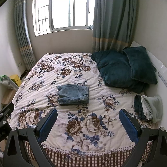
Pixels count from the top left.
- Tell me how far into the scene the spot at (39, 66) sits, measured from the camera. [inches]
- The spot at (39, 66) sits about 51 in away.
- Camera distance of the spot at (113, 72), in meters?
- That's 0.88 m.
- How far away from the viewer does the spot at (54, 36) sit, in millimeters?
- Somewhere near 1520 mm.
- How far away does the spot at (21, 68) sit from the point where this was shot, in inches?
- Approximately 70 in.
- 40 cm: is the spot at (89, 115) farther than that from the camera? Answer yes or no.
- yes
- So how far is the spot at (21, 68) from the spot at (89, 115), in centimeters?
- About 232 cm.
